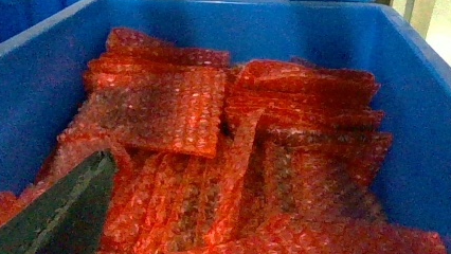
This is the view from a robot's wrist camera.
[request] What advance is still needed to bring the fingertips level with the large blue bin near (4, 105)? Answer in centimeters. Round it. Say it as you would aloud.
[reply] Eighteen centimetres
[request] quick check: the large blue bin near (4, 105) left or right of the tool tip
[reply] Left
